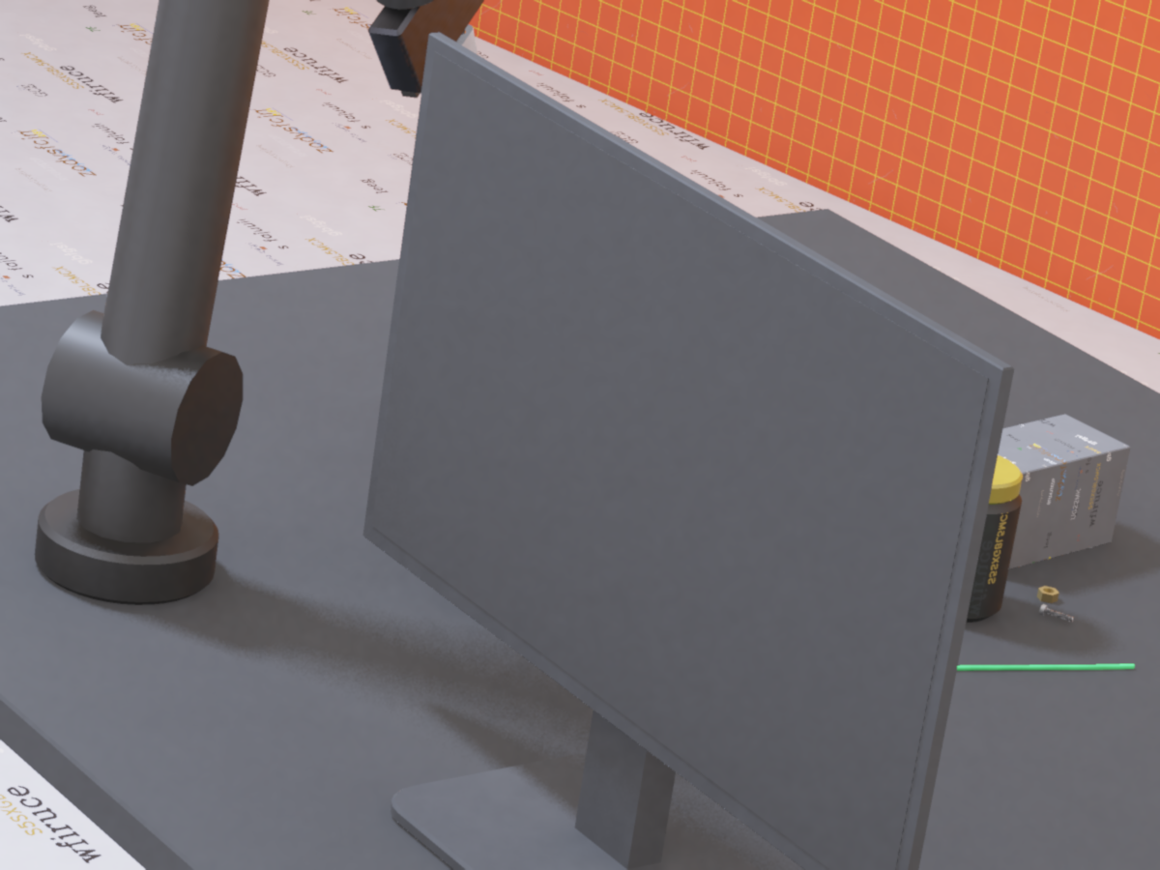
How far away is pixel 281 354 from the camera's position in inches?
129.45

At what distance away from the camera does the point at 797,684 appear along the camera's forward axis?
2409mm

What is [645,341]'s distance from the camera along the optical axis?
2489 mm

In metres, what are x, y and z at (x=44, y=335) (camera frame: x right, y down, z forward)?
(-0.401, -0.074, 3.256)

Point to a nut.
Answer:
(1048, 594)

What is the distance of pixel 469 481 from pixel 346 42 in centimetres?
380.9

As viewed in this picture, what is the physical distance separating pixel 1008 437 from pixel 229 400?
1.984ft

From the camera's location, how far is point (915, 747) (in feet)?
7.649

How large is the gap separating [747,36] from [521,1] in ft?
1.484

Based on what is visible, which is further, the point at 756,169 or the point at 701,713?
the point at 756,169

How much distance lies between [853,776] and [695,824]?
28.5 centimetres

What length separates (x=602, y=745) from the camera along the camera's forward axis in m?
2.587

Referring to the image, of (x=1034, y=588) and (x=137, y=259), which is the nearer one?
(x=137, y=259)

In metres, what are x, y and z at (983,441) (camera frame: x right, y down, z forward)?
(0.210, 0.003, 2.258)

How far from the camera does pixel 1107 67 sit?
5.687 meters

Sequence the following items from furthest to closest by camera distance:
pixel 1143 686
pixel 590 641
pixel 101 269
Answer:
pixel 101 269 > pixel 1143 686 > pixel 590 641

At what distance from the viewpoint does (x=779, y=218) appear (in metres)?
3.735

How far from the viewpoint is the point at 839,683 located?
7.805 feet
